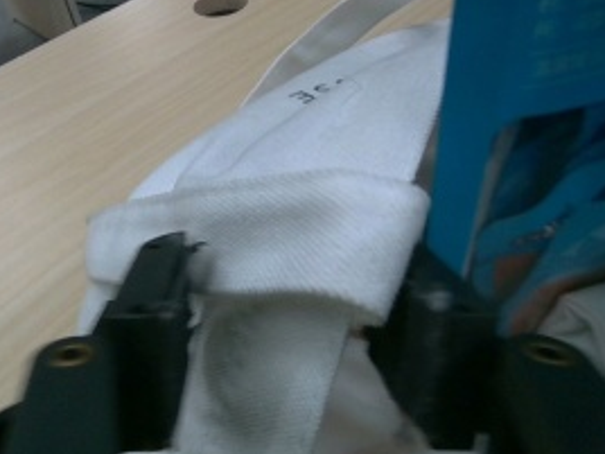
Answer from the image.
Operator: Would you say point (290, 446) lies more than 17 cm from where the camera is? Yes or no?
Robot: no
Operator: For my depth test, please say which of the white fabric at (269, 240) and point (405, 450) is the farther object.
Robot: point (405, 450)
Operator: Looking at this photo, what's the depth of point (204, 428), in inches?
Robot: roughly 4.4 in
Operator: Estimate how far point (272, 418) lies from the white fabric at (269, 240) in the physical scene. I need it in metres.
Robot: roughly 0.037 m
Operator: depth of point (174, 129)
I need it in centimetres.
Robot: roughly 33.1 cm
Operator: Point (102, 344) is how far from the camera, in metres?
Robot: roughly 0.068 m
